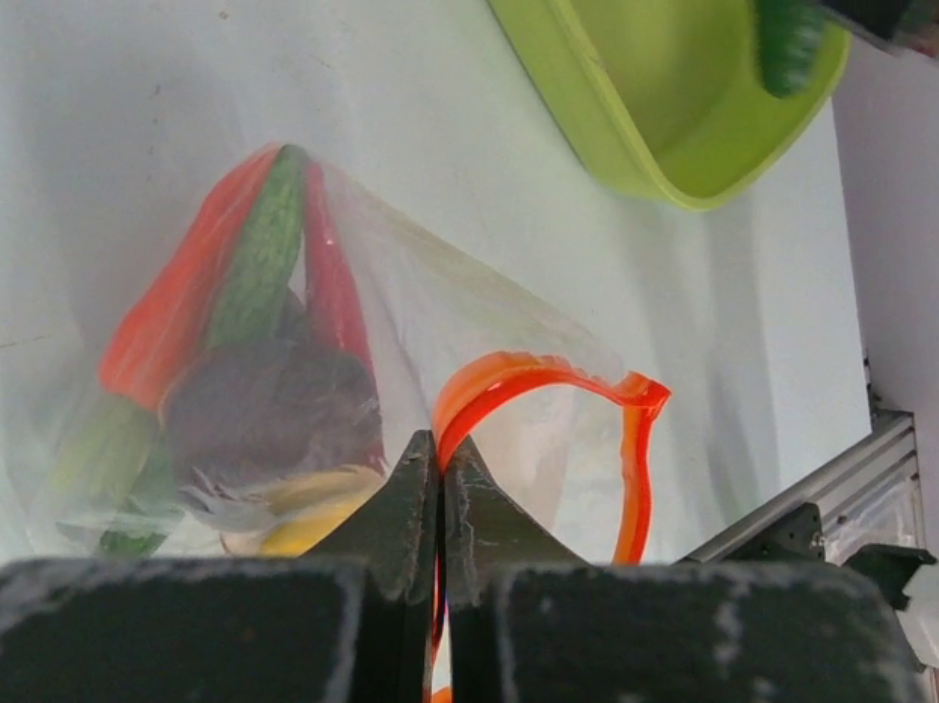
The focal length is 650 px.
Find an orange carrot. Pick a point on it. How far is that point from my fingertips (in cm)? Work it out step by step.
Where the fingertips would meet: at (444, 446), depth ≈ 14.9 cm
Orange carrot: at (151, 350), depth ≈ 33.6 cm
Forward = object depth - fingertip depth = 33.6 - 14.9 = 18.7 cm
Right of the fingertips ≈ -15.4 cm
Down from the fingertips ≈ -2.5 cm
Distance = √(forward² + right² + down²) = √(18.7² + (-15.4)² + (-2.5)²) = 24.4 cm
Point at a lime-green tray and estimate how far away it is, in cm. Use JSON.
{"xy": [671, 119], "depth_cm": 52.7}
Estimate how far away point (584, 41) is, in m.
0.376
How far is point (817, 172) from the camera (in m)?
0.634
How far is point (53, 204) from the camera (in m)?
0.312
